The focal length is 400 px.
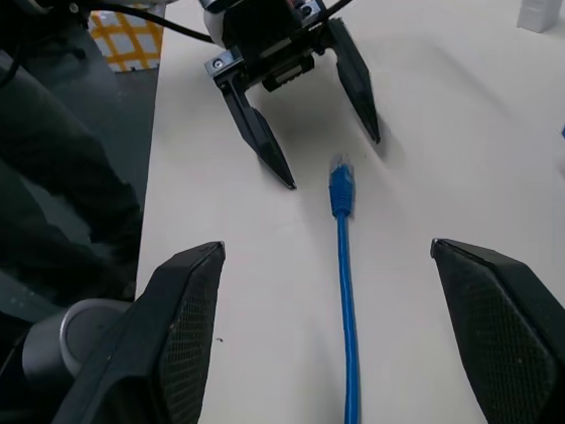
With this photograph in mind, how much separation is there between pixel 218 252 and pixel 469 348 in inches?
2.39

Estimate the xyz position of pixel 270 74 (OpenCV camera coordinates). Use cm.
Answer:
(-0.7, -8.4, 24.2)

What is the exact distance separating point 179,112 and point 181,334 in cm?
27.2

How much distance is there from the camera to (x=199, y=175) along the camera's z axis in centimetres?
26.4

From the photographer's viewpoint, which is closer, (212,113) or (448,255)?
(448,255)

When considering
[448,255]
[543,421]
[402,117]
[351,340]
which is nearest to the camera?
[543,421]

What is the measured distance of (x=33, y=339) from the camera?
0.33 meters

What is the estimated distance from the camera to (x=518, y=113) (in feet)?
0.78

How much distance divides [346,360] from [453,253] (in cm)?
9.6

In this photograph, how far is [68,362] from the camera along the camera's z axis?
321mm

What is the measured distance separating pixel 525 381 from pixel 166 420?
5.8 cm

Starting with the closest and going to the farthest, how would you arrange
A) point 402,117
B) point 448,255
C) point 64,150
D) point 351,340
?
point 448,255 < point 351,340 < point 402,117 < point 64,150

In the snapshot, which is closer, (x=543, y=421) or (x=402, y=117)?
(x=543, y=421)

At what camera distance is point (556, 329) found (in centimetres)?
6.1

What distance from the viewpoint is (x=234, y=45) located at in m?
0.23

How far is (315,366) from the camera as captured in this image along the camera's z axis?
0.17 metres

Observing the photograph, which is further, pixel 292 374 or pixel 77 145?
pixel 77 145

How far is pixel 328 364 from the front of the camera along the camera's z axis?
0.17 m

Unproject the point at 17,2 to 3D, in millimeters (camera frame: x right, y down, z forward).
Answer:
(-164, -130, 246)

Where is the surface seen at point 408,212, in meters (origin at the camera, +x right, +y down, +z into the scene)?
(0.068, 0.000, 0.211)

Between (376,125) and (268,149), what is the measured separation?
0.07 m

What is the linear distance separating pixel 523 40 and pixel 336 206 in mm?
195

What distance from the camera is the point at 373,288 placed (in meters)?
0.19
